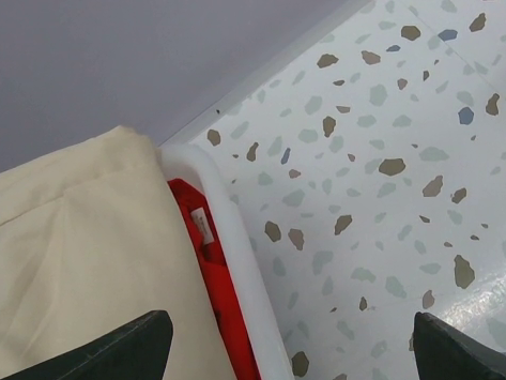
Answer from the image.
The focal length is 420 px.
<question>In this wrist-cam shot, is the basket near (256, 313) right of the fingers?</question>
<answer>nope</answer>
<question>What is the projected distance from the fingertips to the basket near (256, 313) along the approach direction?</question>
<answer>about 4.8 cm</answer>
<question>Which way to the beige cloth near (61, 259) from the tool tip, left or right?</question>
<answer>left</answer>
